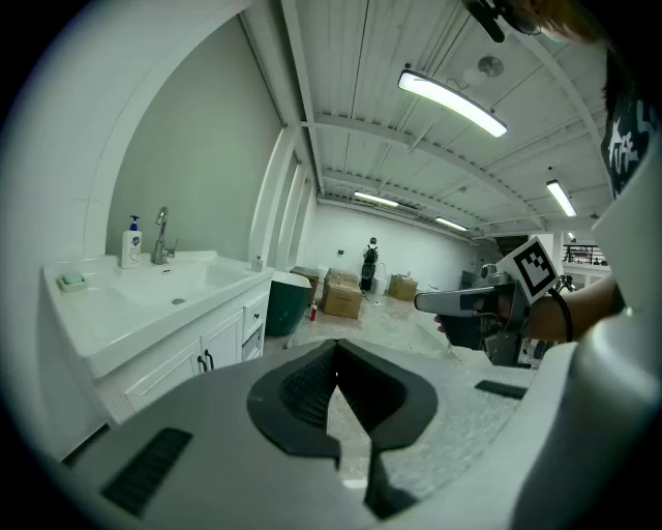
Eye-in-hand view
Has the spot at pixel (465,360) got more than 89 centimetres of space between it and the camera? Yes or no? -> Yes
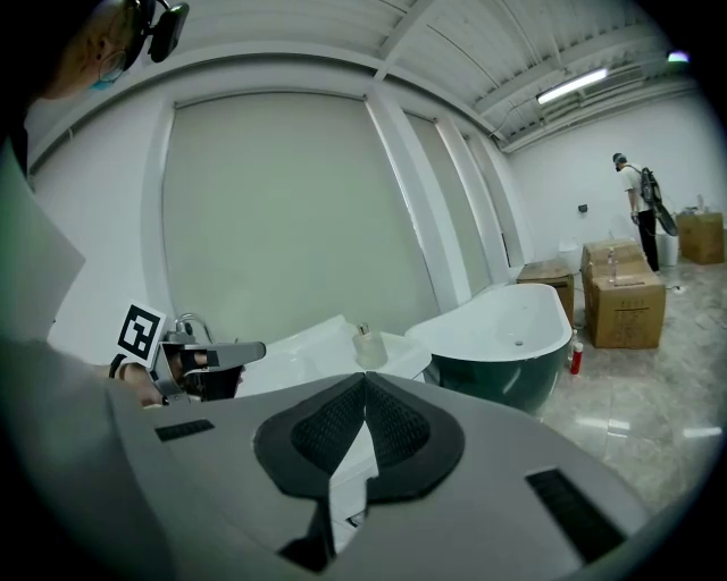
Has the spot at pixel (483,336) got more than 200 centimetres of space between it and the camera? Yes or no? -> No
